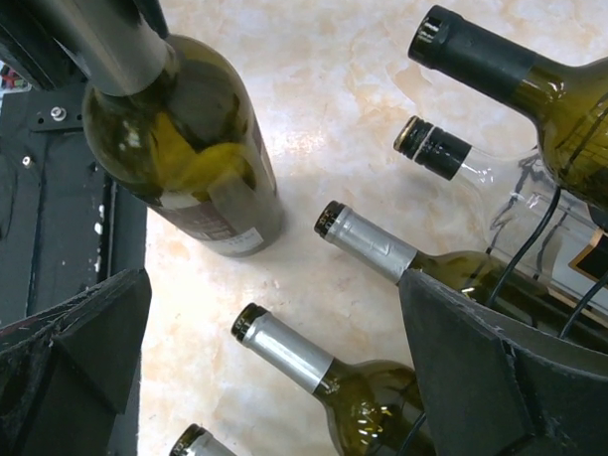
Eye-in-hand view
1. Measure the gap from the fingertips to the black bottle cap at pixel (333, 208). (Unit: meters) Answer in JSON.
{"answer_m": 0.159}
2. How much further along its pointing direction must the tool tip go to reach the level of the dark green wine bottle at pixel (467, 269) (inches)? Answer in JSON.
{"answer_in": 2.8}
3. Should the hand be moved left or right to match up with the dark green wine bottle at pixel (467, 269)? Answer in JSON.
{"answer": "right"}
